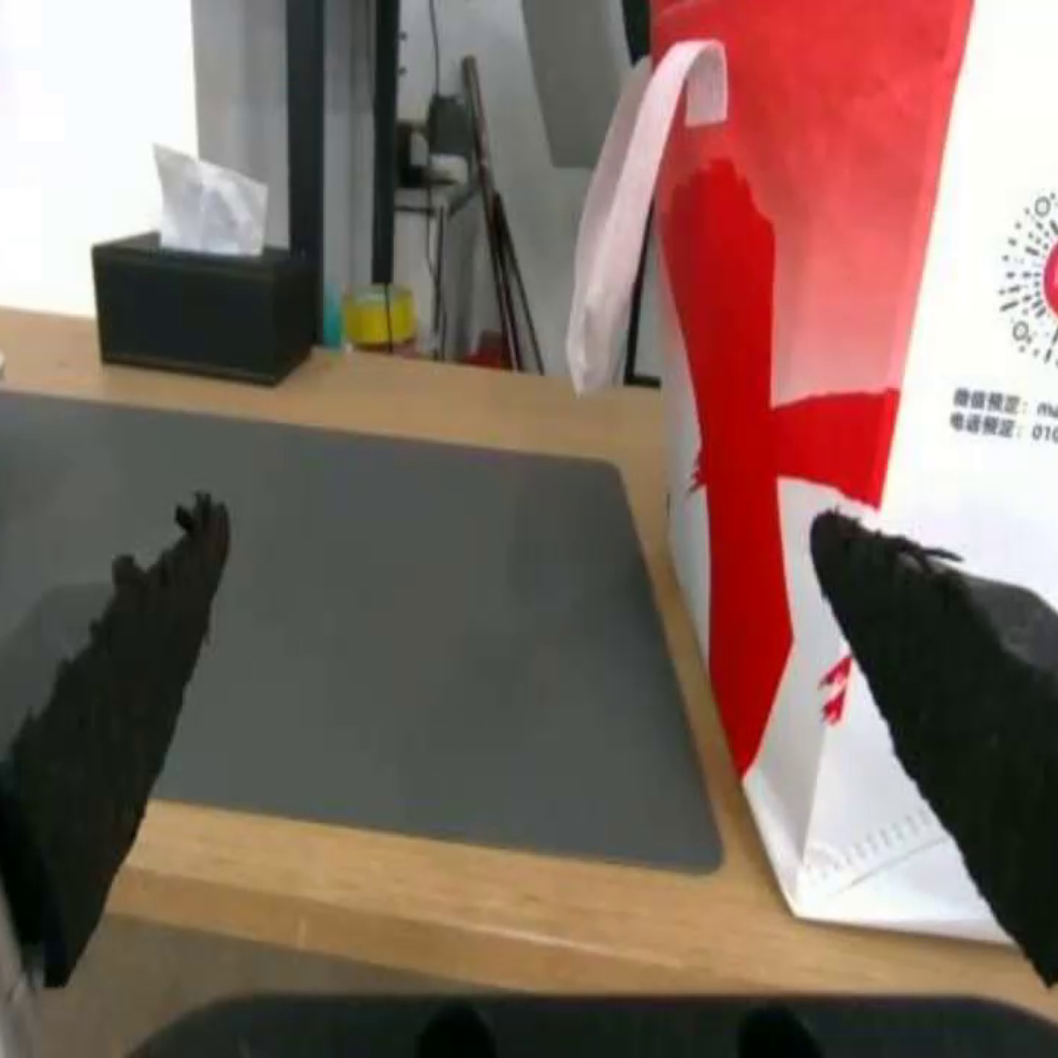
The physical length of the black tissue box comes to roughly 0.232 m.
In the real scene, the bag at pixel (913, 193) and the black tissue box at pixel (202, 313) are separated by 0.669 m, point to point.
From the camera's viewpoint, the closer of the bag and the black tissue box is the bag.
